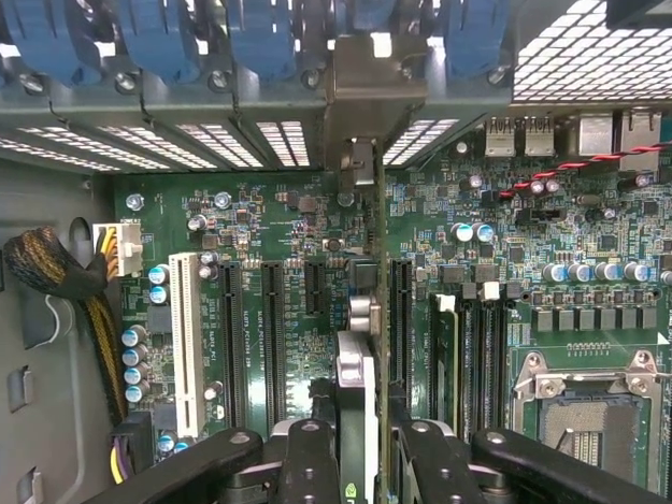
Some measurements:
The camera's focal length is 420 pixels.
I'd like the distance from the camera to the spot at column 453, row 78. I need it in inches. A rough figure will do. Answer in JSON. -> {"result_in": 4}
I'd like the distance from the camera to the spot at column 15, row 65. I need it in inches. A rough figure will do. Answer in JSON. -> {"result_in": 3}
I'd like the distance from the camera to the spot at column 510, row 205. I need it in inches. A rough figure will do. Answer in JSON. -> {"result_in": 8}
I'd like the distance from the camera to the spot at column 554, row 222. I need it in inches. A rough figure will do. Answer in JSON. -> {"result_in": 8}
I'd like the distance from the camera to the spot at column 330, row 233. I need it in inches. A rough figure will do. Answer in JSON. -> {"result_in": 8}
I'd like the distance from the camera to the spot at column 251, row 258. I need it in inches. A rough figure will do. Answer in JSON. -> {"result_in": 8}
